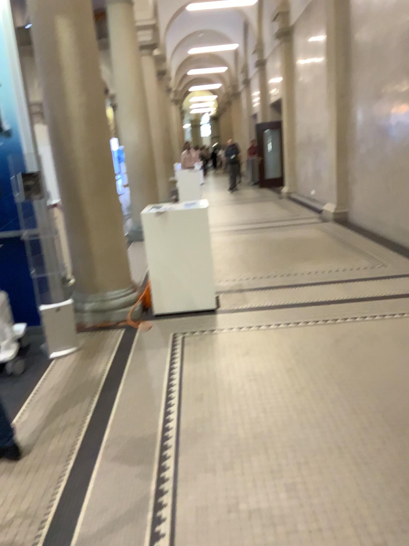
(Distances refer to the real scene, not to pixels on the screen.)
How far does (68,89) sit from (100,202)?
96 centimetres

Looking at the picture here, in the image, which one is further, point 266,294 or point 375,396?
point 266,294

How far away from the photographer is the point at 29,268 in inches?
147

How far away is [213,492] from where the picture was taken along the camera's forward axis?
2021 mm

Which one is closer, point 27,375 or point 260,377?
point 260,377

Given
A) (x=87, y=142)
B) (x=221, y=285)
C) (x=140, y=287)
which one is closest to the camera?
(x=87, y=142)

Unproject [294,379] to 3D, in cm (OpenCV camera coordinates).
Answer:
(58, 70, 292)

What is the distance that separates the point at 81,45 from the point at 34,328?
8.04 feet

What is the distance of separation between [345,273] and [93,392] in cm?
305

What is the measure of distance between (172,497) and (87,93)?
3.21 meters

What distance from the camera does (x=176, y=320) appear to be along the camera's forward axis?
163 inches

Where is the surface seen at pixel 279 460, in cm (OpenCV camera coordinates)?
(36, 92, 219)

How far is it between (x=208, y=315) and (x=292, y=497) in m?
2.33

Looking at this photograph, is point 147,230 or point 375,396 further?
point 147,230

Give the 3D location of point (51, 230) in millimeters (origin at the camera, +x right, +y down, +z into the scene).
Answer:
(-1246, -331, 3635)

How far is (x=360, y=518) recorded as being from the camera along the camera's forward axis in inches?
71.4

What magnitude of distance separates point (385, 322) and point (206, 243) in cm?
166

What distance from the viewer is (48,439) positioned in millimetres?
2514

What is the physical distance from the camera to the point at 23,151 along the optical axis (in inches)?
146

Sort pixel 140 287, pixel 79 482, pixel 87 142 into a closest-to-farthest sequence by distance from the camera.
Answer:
pixel 79 482
pixel 87 142
pixel 140 287

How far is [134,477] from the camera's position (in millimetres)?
2158

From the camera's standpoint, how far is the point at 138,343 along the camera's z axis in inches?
146

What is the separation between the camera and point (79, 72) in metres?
3.75
